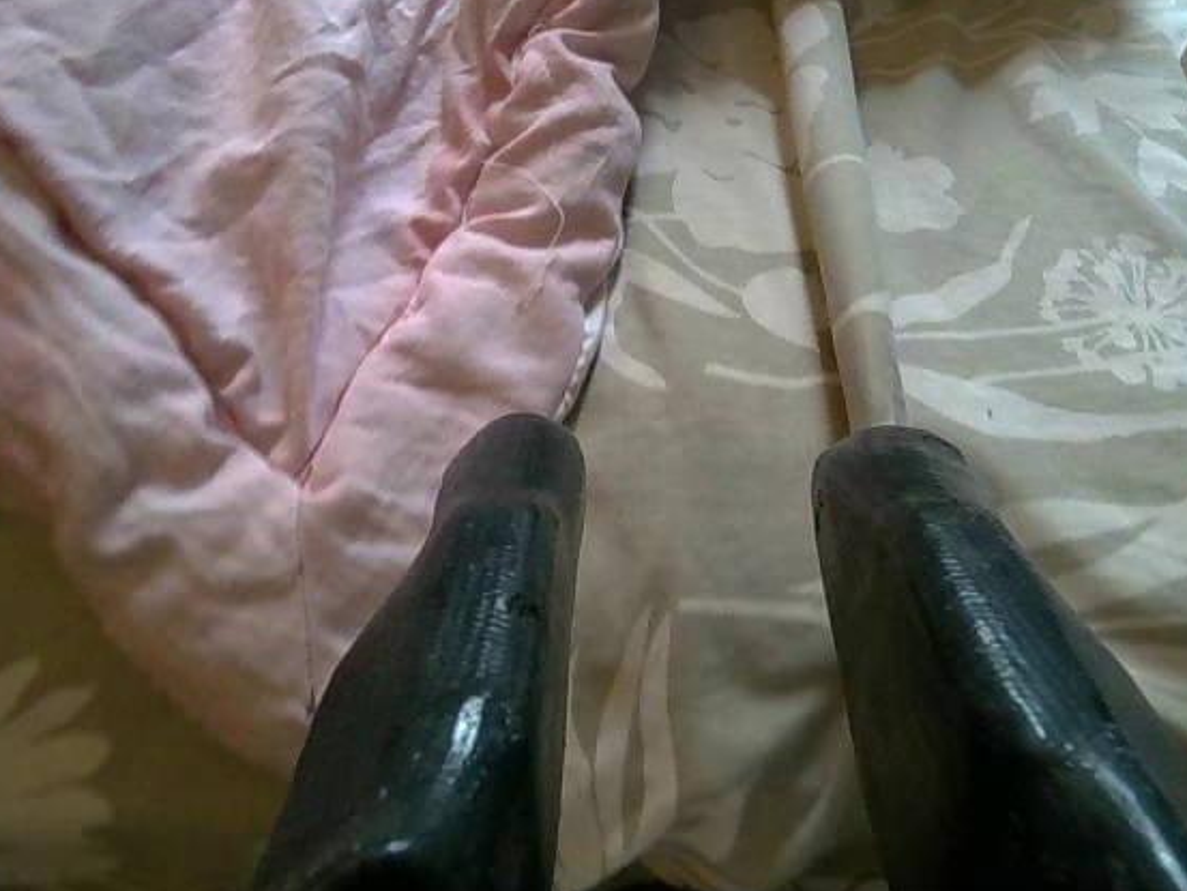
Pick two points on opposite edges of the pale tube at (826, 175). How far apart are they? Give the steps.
Physical size ~ 2.0 cm
Edges: (800, 179), (866, 169)
Size in pixels = sqrt((866 - 800)**2 + (179 - 169)**2) = 67 px
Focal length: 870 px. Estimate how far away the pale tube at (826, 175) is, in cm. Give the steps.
Depth = focal length * physical size / size in pixels = 870 * 2.0 / 67 = 26.0 cm
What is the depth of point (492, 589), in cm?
6.4
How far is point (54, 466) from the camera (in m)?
0.17
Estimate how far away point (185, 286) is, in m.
0.20
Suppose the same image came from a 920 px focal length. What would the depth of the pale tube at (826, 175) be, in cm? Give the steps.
Depth = focal length * physical size / size in pixels = 920 * 2.0 / 67 = 27.5 cm
